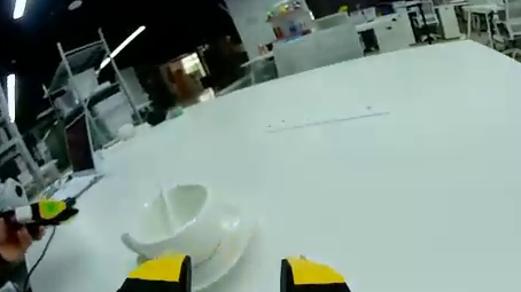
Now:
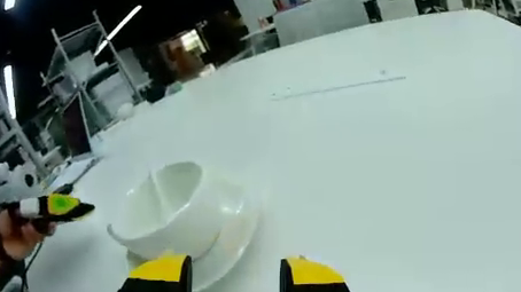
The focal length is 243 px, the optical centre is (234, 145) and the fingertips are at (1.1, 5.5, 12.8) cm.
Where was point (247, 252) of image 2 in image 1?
[239, 263]
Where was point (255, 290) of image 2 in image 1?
out of view
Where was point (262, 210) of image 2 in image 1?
[256, 228]
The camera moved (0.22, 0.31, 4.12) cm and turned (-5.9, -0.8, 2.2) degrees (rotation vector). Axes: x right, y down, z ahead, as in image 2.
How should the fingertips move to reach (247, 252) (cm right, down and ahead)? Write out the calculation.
In image 1: (239, 263)
Lens distortion: too large to triangulate
Estimated depth: about 19.8 cm
Right of the camera: about 1.1 cm
Down from the camera: about 9.5 cm
Offset = (right, down, depth) - fingertips = (1.1, 9.5, 19.8) - (1.1, 5.5, 12.8) = (0.0, 4.0, 7.0) cm
Is that point where the fingertips would close? no
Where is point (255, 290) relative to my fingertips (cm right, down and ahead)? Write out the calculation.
In image 1: out of view, so can't triangulate
Estimated depth: about 16.2 cm
Right of the camera: about 1.6 cm
Down from the camera: about 11.2 cm
Offset = (right, down, depth) - fingertips = (1.6, 11.2, 16.2) - (1.1, 5.5, 12.8) = (0.5, 5.7, 3.4) cm
Is that point where the fingertips would close? no
